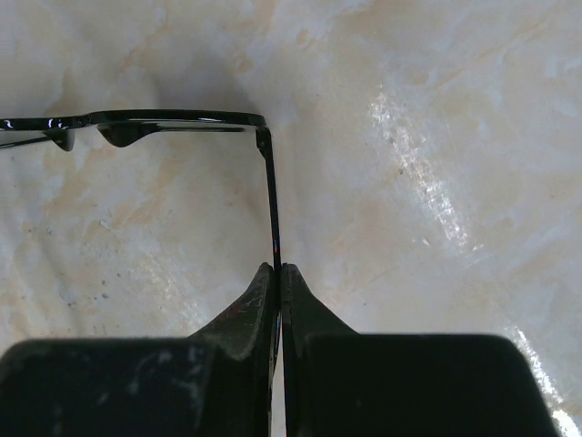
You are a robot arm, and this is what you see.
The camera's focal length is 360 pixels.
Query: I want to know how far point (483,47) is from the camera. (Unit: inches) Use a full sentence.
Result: In camera coordinates, point (483,47) has a depth of 5.7 in.
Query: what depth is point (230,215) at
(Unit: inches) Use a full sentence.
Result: Point (230,215) is at a depth of 6.8 in.
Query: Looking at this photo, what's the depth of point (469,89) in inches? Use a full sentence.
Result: Point (469,89) lies at roughly 5.9 in from the camera.
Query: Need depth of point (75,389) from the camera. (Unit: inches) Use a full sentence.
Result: Point (75,389) lies at roughly 1.2 in from the camera.
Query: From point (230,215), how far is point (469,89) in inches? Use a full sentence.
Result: The direct distance between point (230,215) and point (469,89) works out to 4.7 in.
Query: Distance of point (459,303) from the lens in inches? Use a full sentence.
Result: Point (459,303) sits 6.8 in from the camera.
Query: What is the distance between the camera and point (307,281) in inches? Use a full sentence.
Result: The distance from the camera to point (307,281) is 7.0 in.
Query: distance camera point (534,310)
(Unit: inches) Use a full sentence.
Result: The camera is separated from point (534,310) by 6.8 in.
